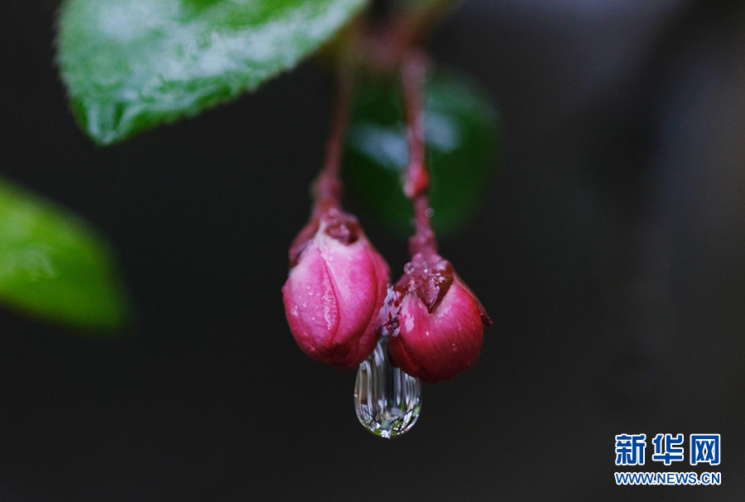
<question>How long is the pink flower bud seen at (335,290), as best you can tell (mm)? Leave out the unit.</question>
<answer>12</answer>
<question>The pair of flower buds length (mm)? Leave out the unit.</question>
<answer>15</answer>
<question>Checking: how far is the water droplet seen at (386,395) from the pink flower bud seen at (335,290) (mm)? Leave out the unit.</question>
<answer>10</answer>
<question>Depth estimate for the pink flower bud seen at (335,290), please. I need it in mm. Leave out the unit.</question>
<answer>62</answer>
